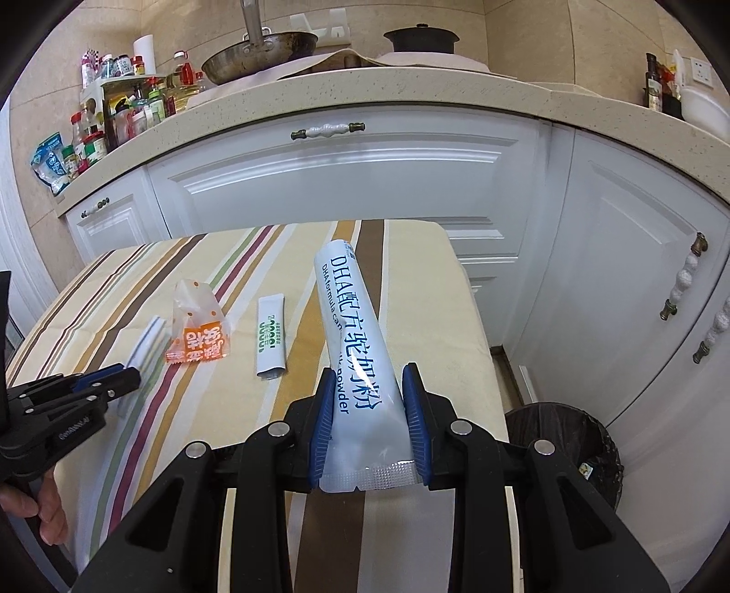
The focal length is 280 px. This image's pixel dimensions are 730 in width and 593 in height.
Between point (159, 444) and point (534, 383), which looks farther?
point (534, 383)

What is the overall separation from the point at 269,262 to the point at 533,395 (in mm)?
646

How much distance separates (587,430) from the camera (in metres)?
0.32

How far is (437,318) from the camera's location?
0.21 metres

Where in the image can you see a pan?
[260,50]

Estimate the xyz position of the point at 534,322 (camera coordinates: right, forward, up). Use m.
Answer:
(0.395, 0.585, -0.037)

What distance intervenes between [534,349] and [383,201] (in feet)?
1.60

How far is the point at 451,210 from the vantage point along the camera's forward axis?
49.8 cm

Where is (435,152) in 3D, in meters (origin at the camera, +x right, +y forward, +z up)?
(0.115, 0.424, 0.267)

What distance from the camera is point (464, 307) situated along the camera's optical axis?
0.722ft

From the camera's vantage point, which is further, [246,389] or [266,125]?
[266,125]

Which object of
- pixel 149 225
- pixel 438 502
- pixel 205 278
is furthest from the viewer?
pixel 149 225

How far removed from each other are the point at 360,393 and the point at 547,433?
1.369 ft

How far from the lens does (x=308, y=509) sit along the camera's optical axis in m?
0.11

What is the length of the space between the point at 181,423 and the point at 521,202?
2.044ft

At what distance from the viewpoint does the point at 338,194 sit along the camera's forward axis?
46.9 centimetres

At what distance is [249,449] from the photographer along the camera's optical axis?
0.214 feet

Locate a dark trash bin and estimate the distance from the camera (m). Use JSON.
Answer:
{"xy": [575, 447], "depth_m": 0.333}

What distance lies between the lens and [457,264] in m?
0.27
